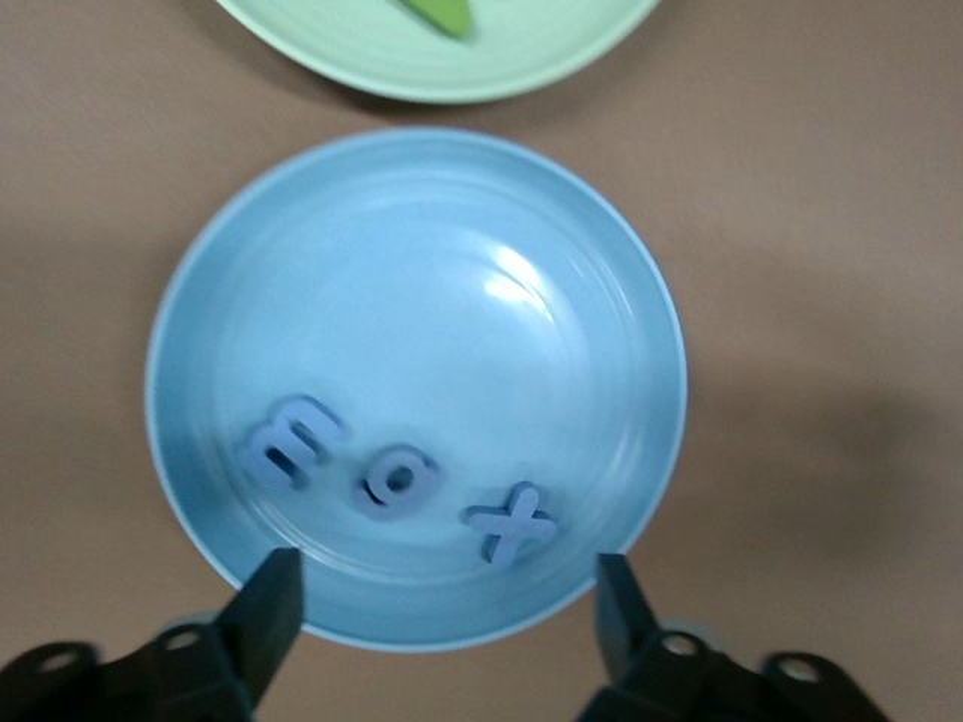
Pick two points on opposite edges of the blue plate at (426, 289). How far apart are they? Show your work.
Real span ≈ 19.5 cm
Edges: (191, 249), (643, 524)
Span in the image = √((643 - 191)² + (524 - 249)²) = 529 px
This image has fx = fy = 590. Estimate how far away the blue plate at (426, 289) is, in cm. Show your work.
Depth = focal length · real span / span in the image = 590 · 19.5 / 529 = 21.7 cm
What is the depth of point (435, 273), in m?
0.23
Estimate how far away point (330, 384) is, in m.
0.23
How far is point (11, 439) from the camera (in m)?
0.22
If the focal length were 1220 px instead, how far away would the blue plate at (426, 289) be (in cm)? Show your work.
Depth = focal length · real span / span in the image = 1220 · 19.5 / 529 = 45.0 cm
